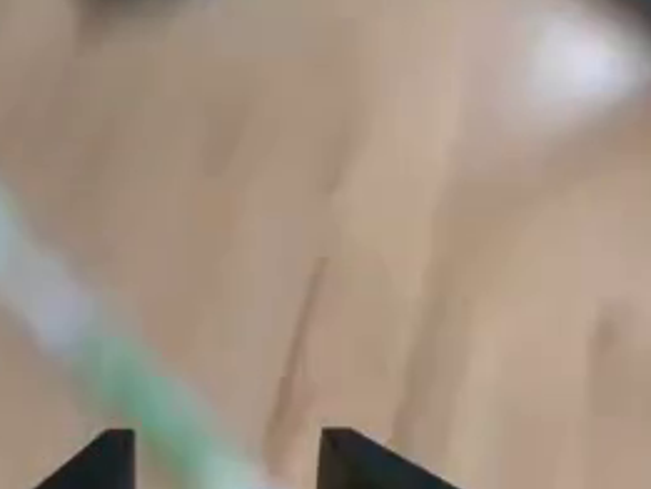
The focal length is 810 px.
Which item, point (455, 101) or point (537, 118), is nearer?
point (455, 101)

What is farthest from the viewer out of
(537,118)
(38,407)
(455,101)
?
(537,118)

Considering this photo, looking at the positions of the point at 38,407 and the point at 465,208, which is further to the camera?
the point at 465,208

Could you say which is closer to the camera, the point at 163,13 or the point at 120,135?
the point at 120,135

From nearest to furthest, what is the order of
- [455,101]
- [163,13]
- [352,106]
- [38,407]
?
[38,407] < [163,13] < [352,106] < [455,101]

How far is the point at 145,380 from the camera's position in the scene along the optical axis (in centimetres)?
23.5

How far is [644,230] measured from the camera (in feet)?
1.485

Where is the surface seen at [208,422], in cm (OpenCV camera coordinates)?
(-3.6, 5.4, 24.2)

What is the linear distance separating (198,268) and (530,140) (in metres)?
0.218

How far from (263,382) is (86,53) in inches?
5.08

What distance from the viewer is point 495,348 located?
34.0cm

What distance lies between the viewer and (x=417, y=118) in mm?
378

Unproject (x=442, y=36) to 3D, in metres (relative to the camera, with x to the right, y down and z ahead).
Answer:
(0.053, -0.099, 0.419)

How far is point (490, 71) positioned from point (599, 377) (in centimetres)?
15.8

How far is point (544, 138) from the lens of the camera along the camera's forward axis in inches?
17.12

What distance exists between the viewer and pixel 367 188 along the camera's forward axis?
0.336m

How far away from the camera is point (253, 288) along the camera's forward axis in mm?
276

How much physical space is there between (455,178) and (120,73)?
0.160 meters

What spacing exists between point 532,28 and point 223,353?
0.986 ft

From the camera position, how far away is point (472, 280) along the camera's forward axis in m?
0.350

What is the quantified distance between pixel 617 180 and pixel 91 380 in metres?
0.323

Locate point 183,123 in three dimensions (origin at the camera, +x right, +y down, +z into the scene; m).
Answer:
(-0.051, -0.043, 0.290)

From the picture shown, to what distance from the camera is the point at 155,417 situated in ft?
0.759
